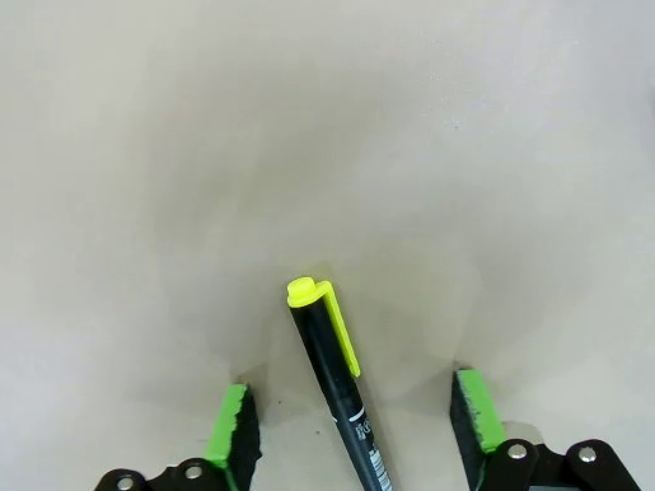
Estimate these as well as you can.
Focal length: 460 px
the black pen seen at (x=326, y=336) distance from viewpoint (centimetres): 13.4
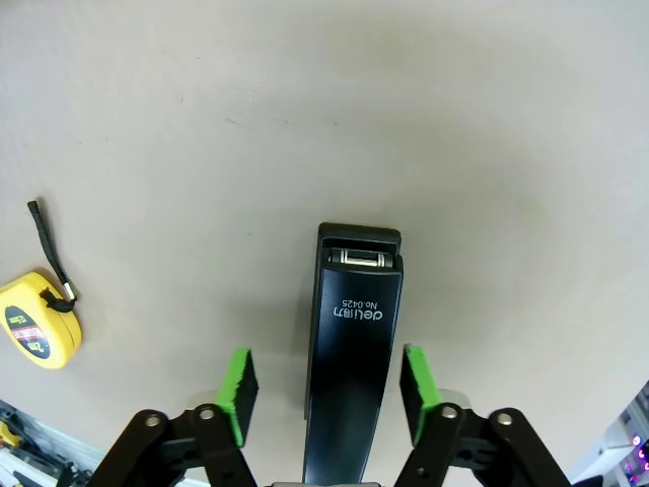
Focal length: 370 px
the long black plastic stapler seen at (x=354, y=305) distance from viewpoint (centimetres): 11.9
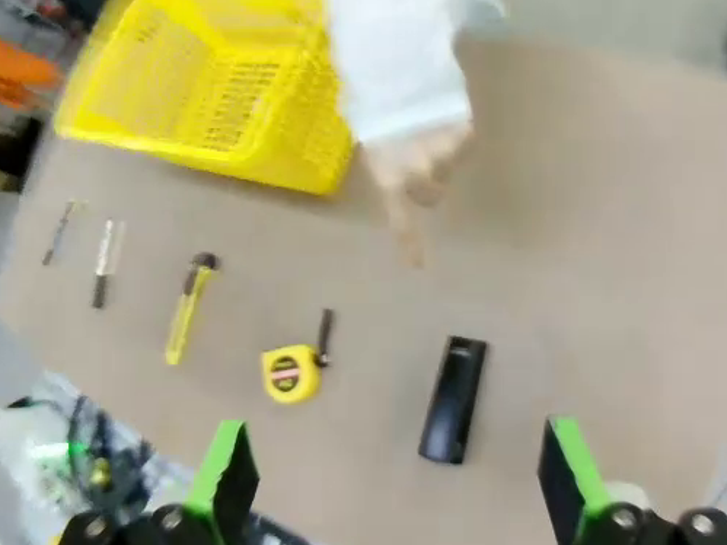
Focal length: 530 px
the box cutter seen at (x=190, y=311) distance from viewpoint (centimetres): 63.9
